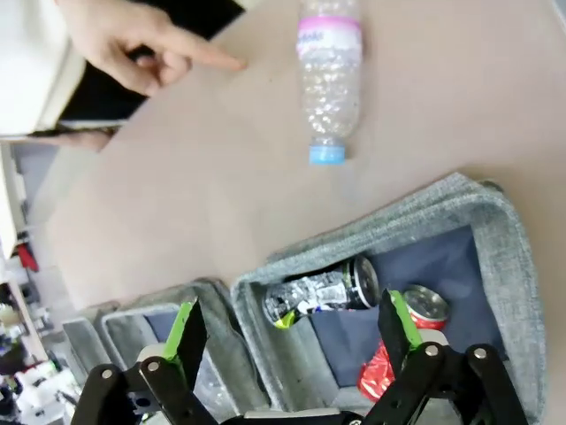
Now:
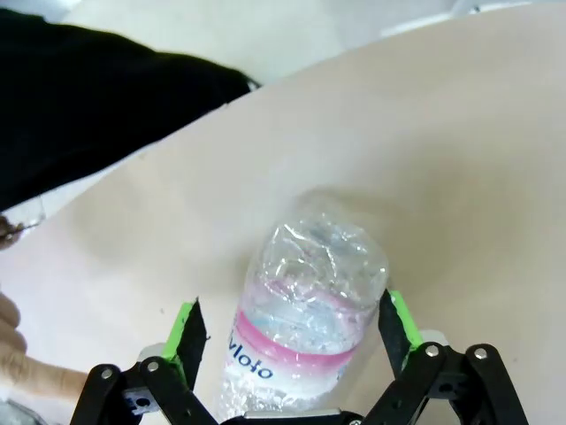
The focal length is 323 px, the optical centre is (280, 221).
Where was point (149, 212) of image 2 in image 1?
[269, 26]
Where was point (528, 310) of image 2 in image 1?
[476, 35]
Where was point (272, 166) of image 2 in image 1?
out of view
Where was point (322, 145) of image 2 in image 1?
out of view
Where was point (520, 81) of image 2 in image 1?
out of view
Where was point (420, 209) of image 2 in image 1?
out of view
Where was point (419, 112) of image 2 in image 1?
out of view
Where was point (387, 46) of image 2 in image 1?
out of view
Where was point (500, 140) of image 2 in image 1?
out of view
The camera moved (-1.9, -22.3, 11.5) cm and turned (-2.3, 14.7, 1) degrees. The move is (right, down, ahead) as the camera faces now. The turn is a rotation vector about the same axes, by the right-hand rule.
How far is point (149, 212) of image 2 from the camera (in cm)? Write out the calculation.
Match in image 1: (269, 26)
Lens distortion: too large to triangulate
Depth ≈ 17.8 cm
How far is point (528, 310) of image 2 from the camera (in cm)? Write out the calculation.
Match in image 1: (476, 35)
Lens distortion: too large to triangulate
Depth ≈ 13.0 cm
